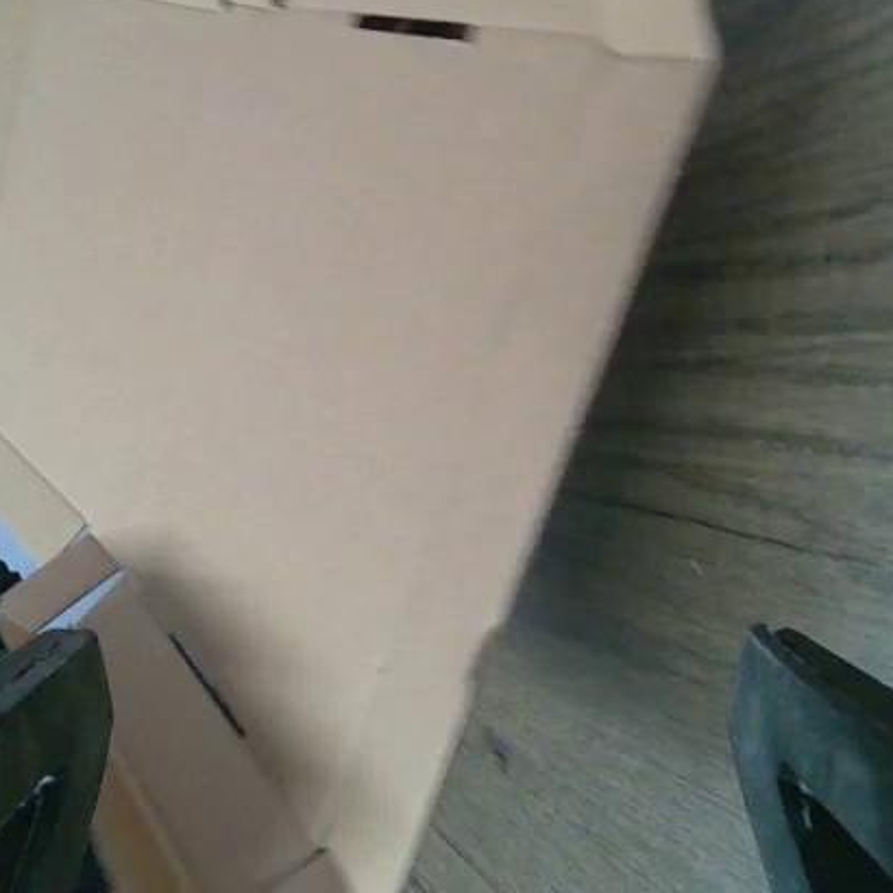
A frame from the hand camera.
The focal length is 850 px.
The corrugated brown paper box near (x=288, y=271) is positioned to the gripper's left.
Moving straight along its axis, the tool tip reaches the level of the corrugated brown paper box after 16.0 cm.
